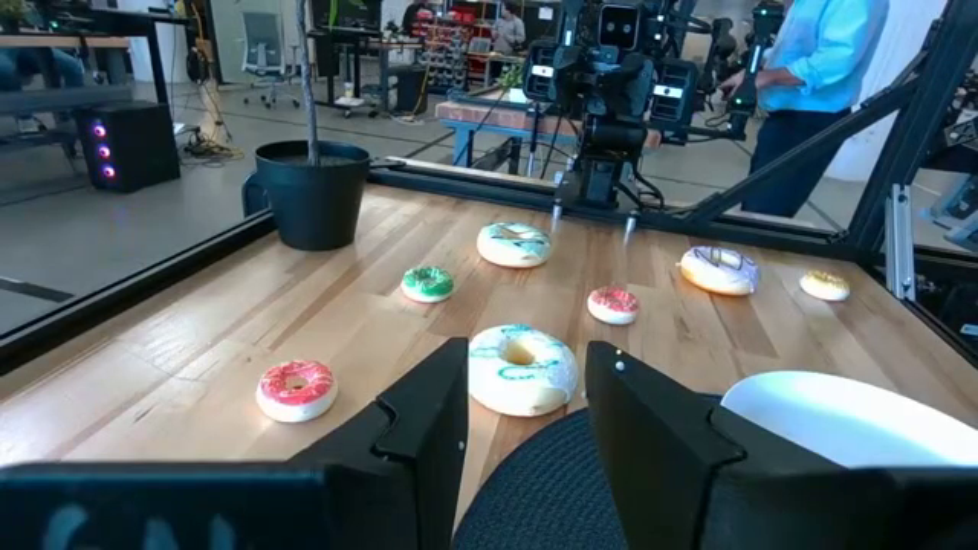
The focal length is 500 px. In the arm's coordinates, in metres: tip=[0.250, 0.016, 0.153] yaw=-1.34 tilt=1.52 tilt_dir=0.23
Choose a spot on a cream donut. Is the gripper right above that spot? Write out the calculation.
Cream donut: pixel (520, 367)
Where the gripper would land: below the image
Gap right in the image ≈ 0.021 m
Gap up in the image ≈ 0.197 m
Image right, in the arm's axes = (cos(yaw), sin(yaw)) = (cos(-1.34), sin(-1.34)) = (0.229, -0.973)
Image up, in the arm's axes = (-sin(yaw), cos(yaw)) = (0.973, 0.229)
Move = gap right · image right + gap up · image up = 0.021 · (0.229, -0.973) + 0.197 · (0.973, 0.229) = (0.196, 0.025) m
Goal = tip + move = (0.250, 0.016) + (0.196, 0.025) = (0.446, 0.041) m
Distance to move = √(0.196² + 0.025²) = 0.198 m
Lined up (within 0.02 m)? 0.198 ≥ 0.02, so no
